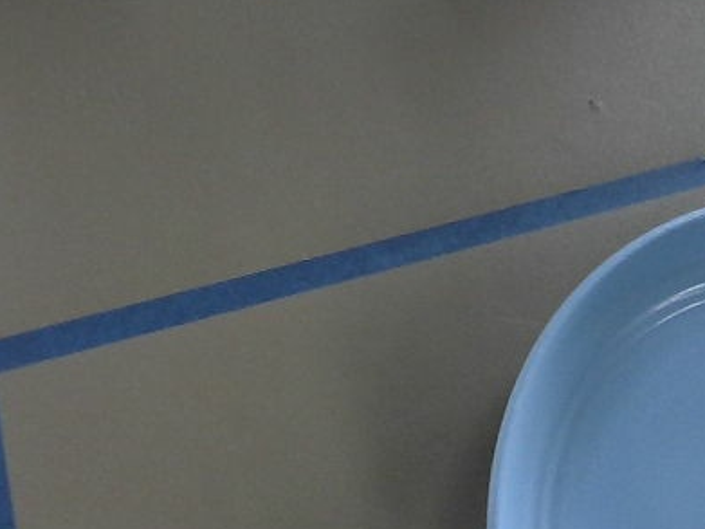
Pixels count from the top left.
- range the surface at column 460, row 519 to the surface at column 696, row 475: 0.069 m
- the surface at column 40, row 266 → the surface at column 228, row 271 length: 0.054 m
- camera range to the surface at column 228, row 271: 0.251 m
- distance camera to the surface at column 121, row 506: 0.226 m
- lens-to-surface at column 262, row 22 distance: 0.281 m
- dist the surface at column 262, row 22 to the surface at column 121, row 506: 0.159 m
